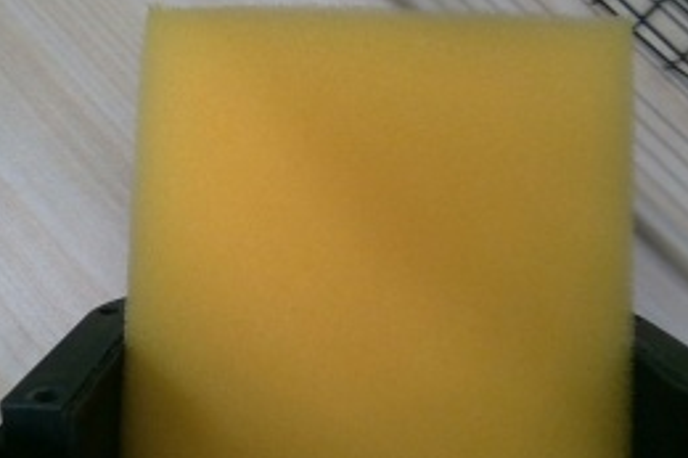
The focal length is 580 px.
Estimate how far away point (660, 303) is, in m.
0.144
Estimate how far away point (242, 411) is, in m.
0.075
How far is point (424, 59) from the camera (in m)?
0.074
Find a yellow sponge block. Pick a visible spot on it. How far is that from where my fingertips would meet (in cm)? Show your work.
Where the fingertips would meet: at (346, 319), depth ≈ 11.2 cm
Yellow sponge block: at (385, 326), depth ≈ 7.4 cm
Ahead = object depth - fingertip depth = 7.4 - 11.2 = -3.8 cm
Right of the fingertips ≈ 0.2 cm
Down from the fingertips ≈ -0.1 cm
Straight-line distance = √(ahead² + right² + down²) = √((-3.8)² + 0.2² + (-0.1)²) = 3.8 cm
